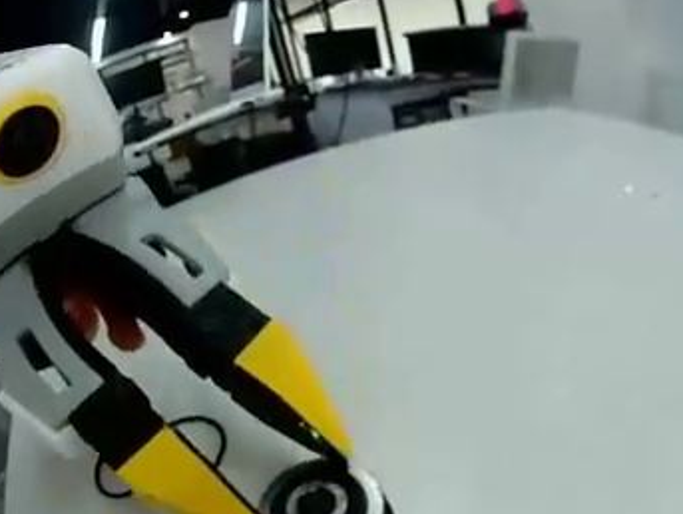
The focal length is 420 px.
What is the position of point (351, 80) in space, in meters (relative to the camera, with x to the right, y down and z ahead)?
(0.072, -1.197, 2.660)

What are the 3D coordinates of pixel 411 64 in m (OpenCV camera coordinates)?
(0.619, -1.766, 3.499)

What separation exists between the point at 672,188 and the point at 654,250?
21.6 cm

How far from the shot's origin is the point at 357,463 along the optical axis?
14.6 centimetres

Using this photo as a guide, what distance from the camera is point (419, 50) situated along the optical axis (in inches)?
130.17

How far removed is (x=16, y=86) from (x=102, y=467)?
0.17 meters

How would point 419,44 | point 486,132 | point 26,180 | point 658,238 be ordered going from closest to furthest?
point 26,180 → point 658,238 → point 486,132 → point 419,44

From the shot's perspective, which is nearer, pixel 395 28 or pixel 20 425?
pixel 20 425

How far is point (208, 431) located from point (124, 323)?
65 millimetres

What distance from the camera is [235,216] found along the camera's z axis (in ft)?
1.51

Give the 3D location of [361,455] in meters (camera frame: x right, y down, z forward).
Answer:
(0.008, 0.076, 0.150)

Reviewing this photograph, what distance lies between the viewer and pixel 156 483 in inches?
3.63

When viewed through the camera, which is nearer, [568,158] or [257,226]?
[257,226]

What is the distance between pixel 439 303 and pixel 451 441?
9.9cm

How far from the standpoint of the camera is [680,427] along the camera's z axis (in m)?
0.13

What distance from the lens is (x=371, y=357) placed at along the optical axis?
0.20 meters

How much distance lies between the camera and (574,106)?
63.12 inches

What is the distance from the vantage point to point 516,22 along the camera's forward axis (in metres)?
2.00

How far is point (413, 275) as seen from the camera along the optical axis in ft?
0.89

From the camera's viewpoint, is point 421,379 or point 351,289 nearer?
point 421,379

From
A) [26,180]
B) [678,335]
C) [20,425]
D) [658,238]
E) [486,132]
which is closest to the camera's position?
[26,180]

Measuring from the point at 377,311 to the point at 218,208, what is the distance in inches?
13.28

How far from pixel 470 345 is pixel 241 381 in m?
0.12
